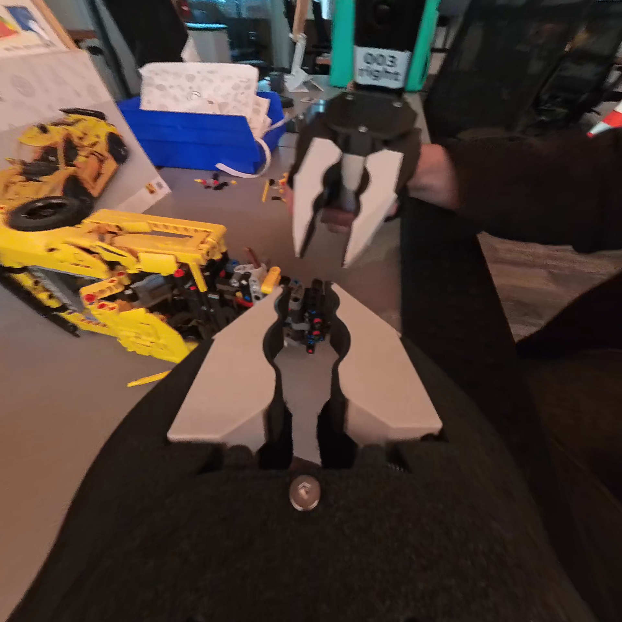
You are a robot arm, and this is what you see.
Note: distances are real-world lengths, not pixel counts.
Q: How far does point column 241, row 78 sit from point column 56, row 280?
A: about 58.6 cm
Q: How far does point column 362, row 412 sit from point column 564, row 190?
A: about 35.4 cm
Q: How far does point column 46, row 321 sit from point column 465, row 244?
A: about 50.0 cm
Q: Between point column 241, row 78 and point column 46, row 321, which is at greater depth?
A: point column 241, row 78
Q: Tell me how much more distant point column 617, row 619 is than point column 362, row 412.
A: about 6.6 cm
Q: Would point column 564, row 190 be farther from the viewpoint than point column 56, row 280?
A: yep
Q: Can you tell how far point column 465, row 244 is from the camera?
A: about 34.2 cm
